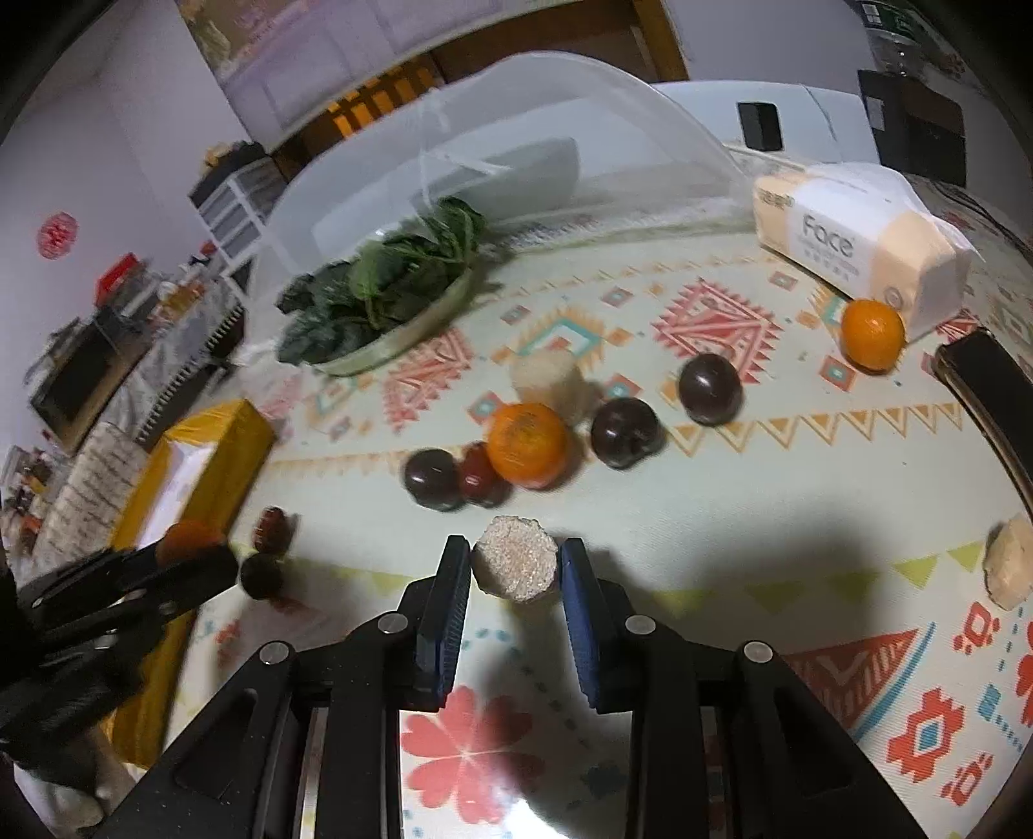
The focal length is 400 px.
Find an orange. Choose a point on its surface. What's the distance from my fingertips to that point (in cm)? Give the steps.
Where the fingertips would meet: at (513, 555), depth ~ 12.9 cm
Orange: at (529, 452), depth ~ 14.7 cm
Ahead = object depth - fingertip depth = 14.7 - 12.9 = 1.8 cm
Right of the fingertips ~ 0.6 cm
Down from the fingertips ~ -3.4 cm
Straight-line distance = sqrt(ahead**2 + right**2 + down**2) = sqrt(1.8**2 + 0.6**2 + (-3.4)**2) = 3.9 cm
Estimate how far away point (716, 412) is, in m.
0.143
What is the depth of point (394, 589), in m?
0.159
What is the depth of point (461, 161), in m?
0.310
